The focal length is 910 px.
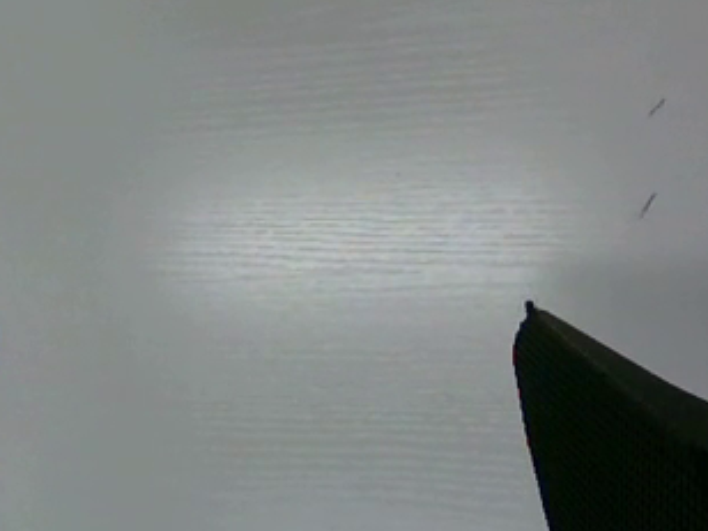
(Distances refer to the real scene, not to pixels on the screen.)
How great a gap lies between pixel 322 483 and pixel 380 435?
3.6cm

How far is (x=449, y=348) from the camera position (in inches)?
14.83

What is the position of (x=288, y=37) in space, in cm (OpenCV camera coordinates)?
(-3.0, -10.2, 39.7)

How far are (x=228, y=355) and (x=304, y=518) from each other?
3.13 inches

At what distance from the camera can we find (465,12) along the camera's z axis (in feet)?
1.21

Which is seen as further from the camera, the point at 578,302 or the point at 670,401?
the point at 578,302

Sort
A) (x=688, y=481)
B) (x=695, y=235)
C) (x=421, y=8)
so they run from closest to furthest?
(x=688, y=481)
(x=695, y=235)
(x=421, y=8)

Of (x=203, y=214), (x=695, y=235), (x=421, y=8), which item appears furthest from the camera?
(x=203, y=214)

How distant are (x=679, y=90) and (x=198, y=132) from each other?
0.681ft

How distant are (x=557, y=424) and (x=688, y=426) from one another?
33 millimetres

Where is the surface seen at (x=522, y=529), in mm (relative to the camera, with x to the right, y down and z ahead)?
(66, 104, 369)

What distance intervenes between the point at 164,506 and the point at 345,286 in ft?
0.47

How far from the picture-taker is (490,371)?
371 millimetres

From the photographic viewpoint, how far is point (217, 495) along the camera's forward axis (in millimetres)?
420

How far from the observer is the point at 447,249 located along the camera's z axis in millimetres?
375

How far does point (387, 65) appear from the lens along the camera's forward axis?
38.1 centimetres

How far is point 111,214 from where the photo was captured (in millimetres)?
436

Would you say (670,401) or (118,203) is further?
(118,203)

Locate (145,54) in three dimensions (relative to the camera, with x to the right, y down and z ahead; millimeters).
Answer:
(-101, -102, 425)

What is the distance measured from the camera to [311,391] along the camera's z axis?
15.77 inches

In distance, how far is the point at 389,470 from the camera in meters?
0.39

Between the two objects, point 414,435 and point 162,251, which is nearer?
point 414,435

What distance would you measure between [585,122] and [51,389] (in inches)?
11.37
